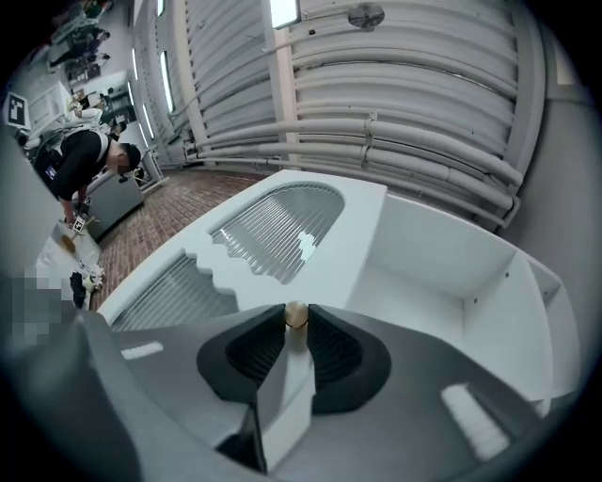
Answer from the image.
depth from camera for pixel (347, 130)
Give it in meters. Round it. 0.68 meters
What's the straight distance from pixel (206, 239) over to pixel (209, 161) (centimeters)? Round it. 201 centimeters
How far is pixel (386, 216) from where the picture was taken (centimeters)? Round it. 31 centimeters
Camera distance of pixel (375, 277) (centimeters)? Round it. 39 centimeters
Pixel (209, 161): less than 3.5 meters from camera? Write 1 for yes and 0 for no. 1
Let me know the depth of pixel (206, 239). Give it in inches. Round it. 8 inches
